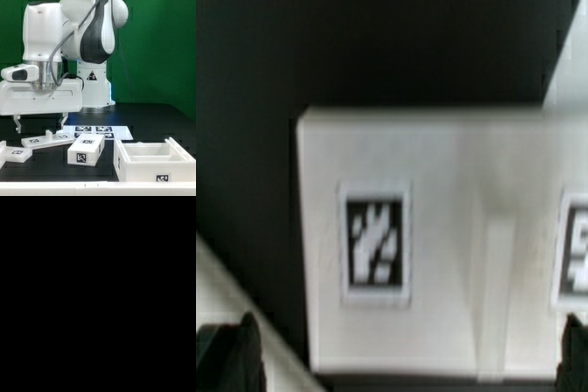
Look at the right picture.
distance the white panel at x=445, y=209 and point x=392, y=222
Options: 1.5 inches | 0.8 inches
0.8 inches
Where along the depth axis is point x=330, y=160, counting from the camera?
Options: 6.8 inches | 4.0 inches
4.0 inches
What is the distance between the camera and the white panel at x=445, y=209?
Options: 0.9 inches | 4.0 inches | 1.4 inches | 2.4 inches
4.0 inches
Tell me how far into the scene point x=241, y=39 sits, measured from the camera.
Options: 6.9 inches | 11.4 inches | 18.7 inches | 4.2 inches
4.2 inches
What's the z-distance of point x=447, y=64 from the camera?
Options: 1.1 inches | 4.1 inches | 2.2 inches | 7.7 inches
4.1 inches
